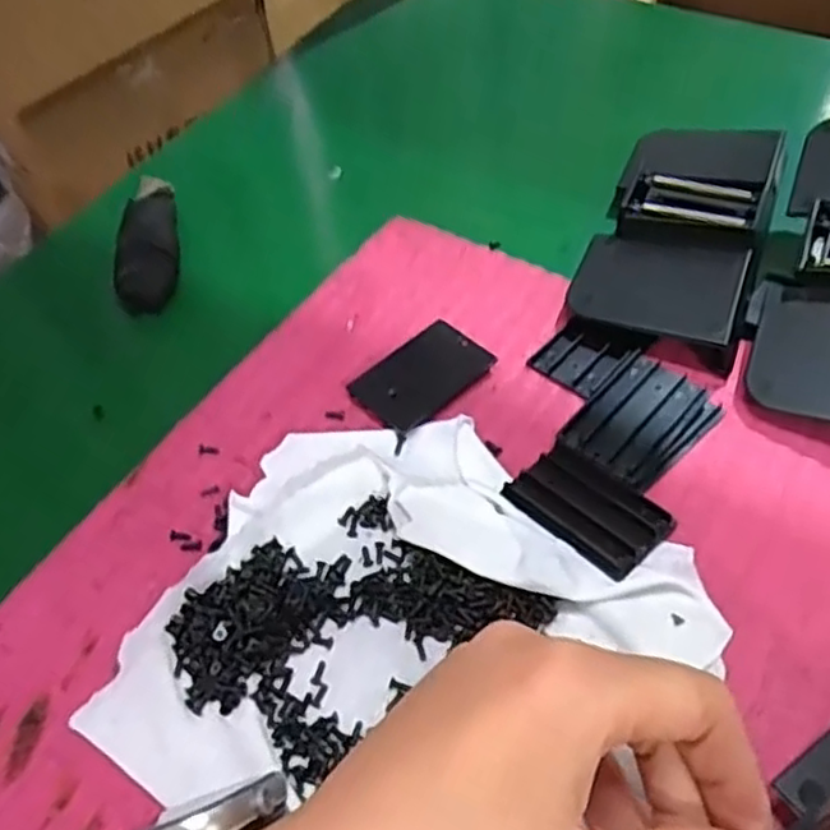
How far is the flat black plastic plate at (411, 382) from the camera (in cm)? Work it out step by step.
Edge pixels: (369, 414), (474, 341)
Actual span ≈ 5.4 cm
Span in the image = √((474 − 369)² + (414 − 341)²) = 128 px
Focal length ≈ 850 px
Distance = focal length × actual span ÷ span in the image = 850 × 5.4 ÷ 128 = 35.9 cm
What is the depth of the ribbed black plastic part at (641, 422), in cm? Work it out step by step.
Edge pixels: (684, 375), (606, 470)
Actual span ≈ 4.8 cm
Span in the image = √((684 − 606)² + (470 − 375)²) = 123 px
Distance = focal length × actual span ÷ span in the image = 850 × 4.8 ÷ 123 = 33.2 cm
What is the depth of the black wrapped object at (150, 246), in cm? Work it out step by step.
Edge pixels: (147, 176), (146, 315)
Actual span ≈ 7.1 cm
Span in the image = √((147 − 146)² + (315 − 176)²) = 139 px
Distance = focal length × actual span ÷ span in the image = 850 × 7.1 ÷ 139 = 43.4 cm
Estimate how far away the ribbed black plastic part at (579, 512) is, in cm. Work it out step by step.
Edge pixels: (531, 465), (650, 553)
Actual span ≈ 5.4 cm
Span in the image = √((650 − 531)² + (553 − 465)²) = 148 px
Distance = focal length × actual span ÷ span in the image = 850 × 5.4 ÷ 148 = 31.0 cm
